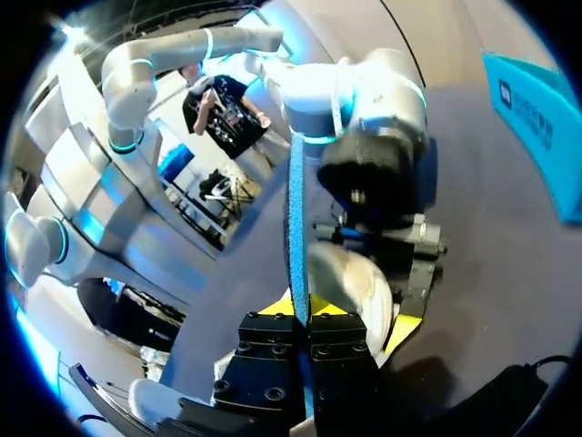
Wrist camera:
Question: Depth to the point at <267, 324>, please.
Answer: About 8 cm.

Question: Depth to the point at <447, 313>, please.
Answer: About 13 cm.

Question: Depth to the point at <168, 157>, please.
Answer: About 197 cm.

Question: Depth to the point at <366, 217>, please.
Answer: About 16 cm.

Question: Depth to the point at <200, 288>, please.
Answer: About 63 cm.

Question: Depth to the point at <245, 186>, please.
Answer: About 279 cm.

